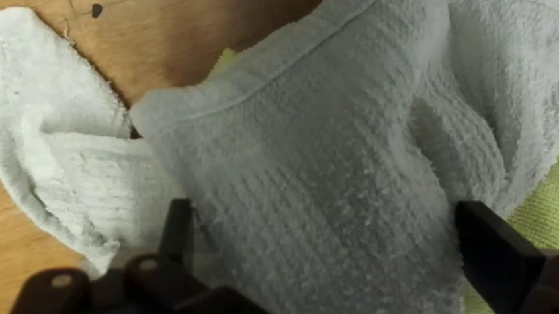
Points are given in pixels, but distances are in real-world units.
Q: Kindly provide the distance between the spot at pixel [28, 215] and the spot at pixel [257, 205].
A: About 152 mm.
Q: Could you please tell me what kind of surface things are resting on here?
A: A brown wooden surface.
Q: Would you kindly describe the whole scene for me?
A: Pale, textured fabric that looks like towelling lies in folds across the middle of the view, with more whitish fabric on the left. Some yellow-green material shows at its edges, and dark gripper parts reach in from the bottom corners.
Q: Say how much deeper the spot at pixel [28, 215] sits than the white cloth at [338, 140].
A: About 86 mm.
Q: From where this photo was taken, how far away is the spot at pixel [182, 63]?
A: About 230 mm.
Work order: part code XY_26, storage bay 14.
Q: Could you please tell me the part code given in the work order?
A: XY_26
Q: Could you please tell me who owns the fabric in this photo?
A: I'm sorry, but the photo doesn't show who owns it.
